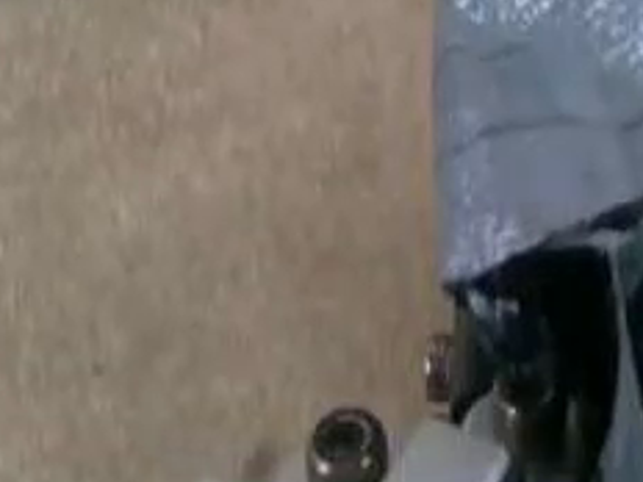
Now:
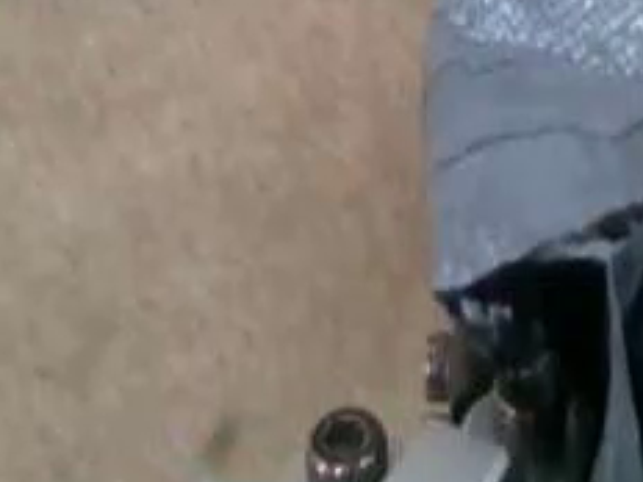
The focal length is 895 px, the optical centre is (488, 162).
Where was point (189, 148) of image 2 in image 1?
[241, 175]
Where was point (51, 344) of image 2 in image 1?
[107, 345]
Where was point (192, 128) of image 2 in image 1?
[245, 156]
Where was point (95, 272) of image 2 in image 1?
[150, 282]
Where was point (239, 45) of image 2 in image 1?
[292, 82]
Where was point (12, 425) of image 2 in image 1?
[70, 416]
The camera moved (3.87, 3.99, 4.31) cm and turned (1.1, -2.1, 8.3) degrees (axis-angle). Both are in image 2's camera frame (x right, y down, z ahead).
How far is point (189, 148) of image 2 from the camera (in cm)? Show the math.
In image 1: (241, 175)
Lens distortion: small
With the camera's turn undone = (241, 175) rotated by (-1.1, 2.1, -8.3) degrees = (281, 225)
Shift in x = 281 - 189 = 92 px
Pixels from centre = 281 - 488 = -207 px
Depth = (focal length × move right - pixels from centre × move ahead) / shift = (895 × 3.87 - (-207) × 4.31) / 92 = (3463.65 - (-892.17)) / 92 = 4355.82 / 92 = 47.3 cm
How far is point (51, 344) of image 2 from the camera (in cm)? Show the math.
In image 1: (107, 345)
Lens distortion: small, but non-square pixels can throw off triangulation
Depth by eye ≈ 40.7 cm
